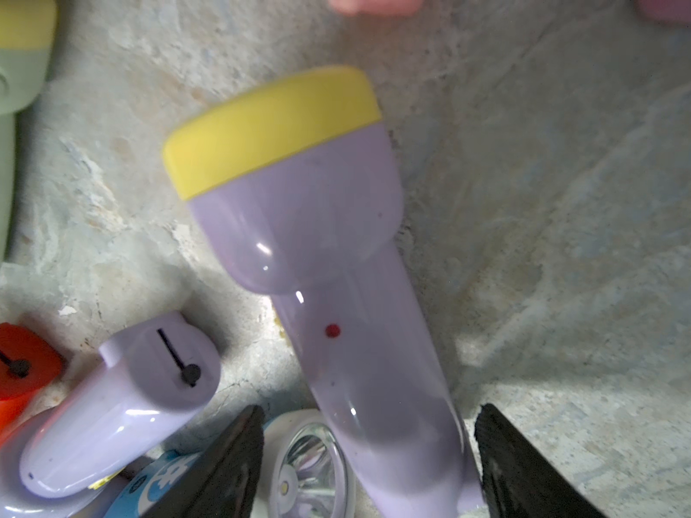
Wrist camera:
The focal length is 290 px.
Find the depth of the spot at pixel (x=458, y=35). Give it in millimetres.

73 millimetres

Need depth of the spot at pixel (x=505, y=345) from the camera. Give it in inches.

4.0 inches

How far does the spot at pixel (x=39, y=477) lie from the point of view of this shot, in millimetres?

123 millimetres

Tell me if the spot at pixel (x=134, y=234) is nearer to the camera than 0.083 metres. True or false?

false

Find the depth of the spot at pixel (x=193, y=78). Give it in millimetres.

91 millimetres

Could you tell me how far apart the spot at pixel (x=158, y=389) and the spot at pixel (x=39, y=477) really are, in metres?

0.070 metres

